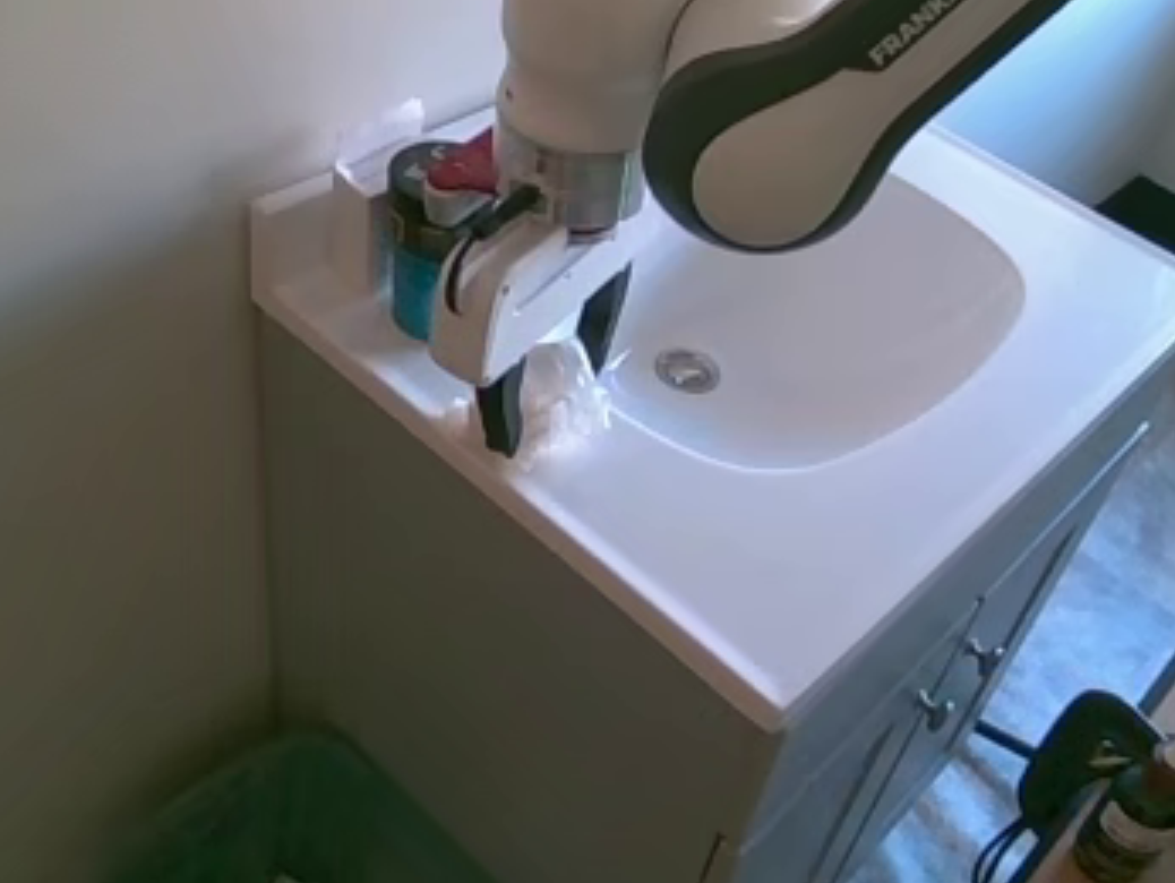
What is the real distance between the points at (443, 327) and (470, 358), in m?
0.021
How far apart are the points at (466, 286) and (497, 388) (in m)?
0.106
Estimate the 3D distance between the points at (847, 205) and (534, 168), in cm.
17.4
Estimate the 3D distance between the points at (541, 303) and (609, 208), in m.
0.067
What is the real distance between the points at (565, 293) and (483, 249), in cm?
8.3
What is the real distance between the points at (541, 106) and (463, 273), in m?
0.089
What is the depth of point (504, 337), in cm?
70.3
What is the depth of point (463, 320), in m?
0.684
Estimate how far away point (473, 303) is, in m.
0.676
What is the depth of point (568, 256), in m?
0.728
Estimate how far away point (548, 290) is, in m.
0.721
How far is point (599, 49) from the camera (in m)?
0.621
